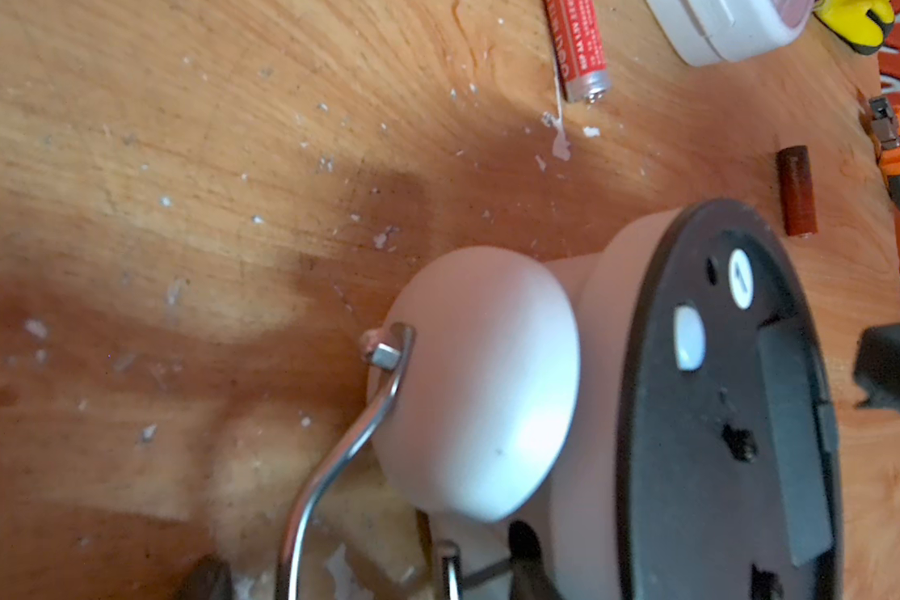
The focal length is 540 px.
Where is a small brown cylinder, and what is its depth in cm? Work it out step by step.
Position in the image: (799, 213)
Edge pixels: (791, 147), (802, 236)
Apparent span = √((802 - 791)² + (236 - 147)²) = 90 px
Actual span ≈ 4.9 cm
Depth = focal length · actual span / apparent span = 540 · 4.9 / 90 = 29.4 cm
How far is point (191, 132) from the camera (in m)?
0.103
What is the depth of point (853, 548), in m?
0.341
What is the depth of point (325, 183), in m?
0.120
